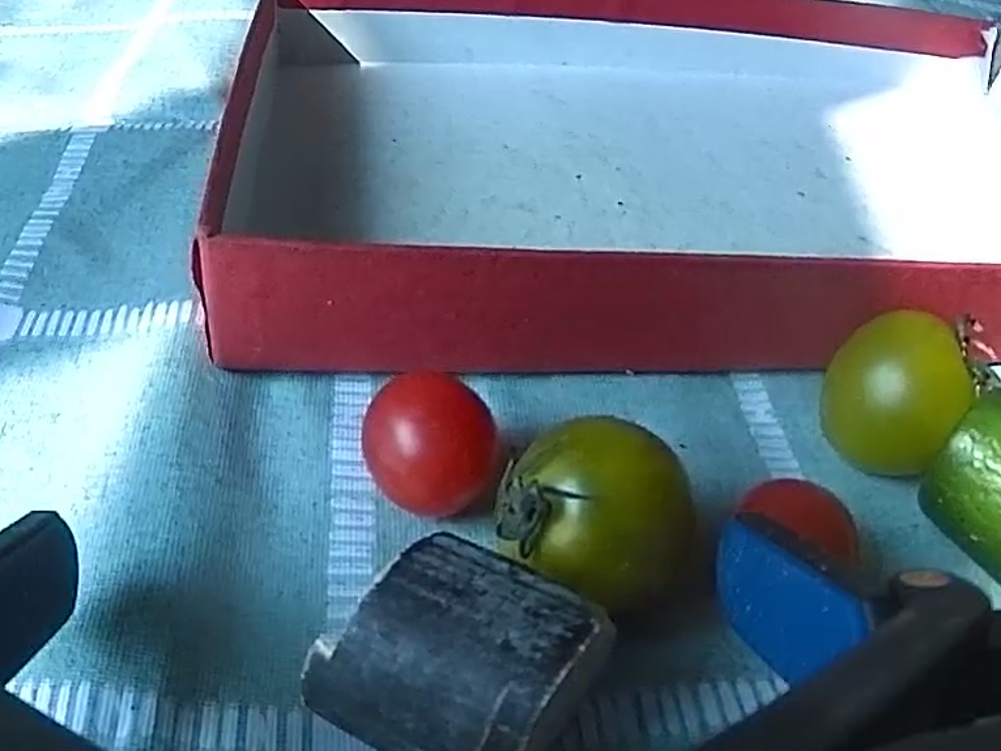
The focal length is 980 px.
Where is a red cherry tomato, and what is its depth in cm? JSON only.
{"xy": [430, 443], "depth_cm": 17.2}
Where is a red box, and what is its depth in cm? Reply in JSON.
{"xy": [689, 306], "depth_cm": 19.9}
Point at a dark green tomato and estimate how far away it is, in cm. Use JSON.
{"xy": [610, 508], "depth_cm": 14.9}
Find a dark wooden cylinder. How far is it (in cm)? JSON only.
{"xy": [460, 665], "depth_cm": 11.9}
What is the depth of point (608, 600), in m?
0.149
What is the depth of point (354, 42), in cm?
35.3
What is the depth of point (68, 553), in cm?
12.8
